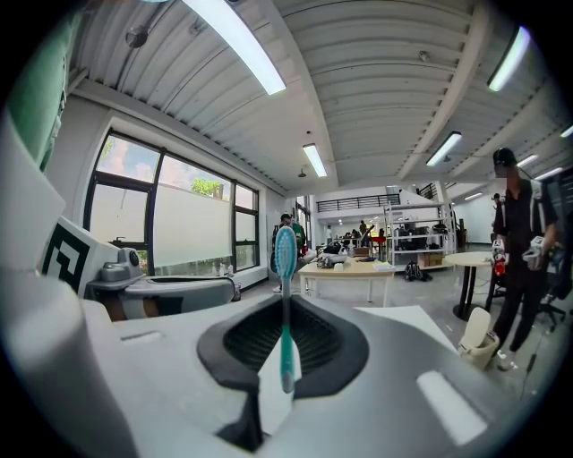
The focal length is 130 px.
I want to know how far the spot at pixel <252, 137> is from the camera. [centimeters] 203 cm.
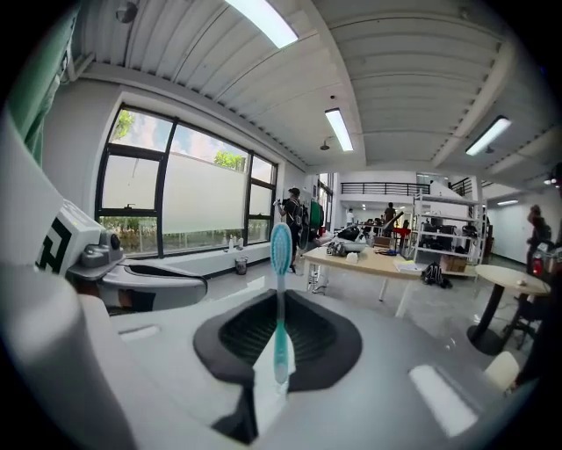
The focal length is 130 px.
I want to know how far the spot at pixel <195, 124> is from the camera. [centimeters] 170 cm.
